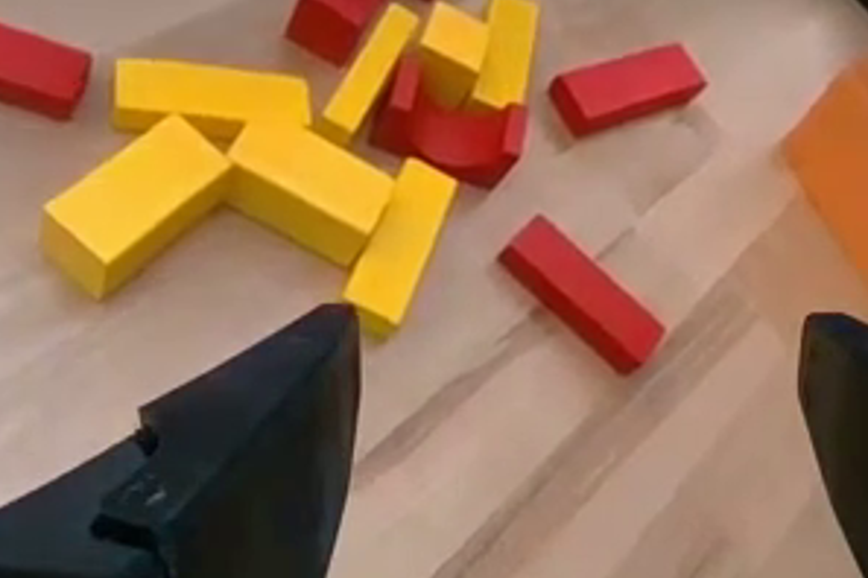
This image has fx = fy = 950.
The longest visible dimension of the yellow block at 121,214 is 6.5 cm.
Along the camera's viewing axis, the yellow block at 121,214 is 31.9 cm out.
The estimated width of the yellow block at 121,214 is 3.4 cm.
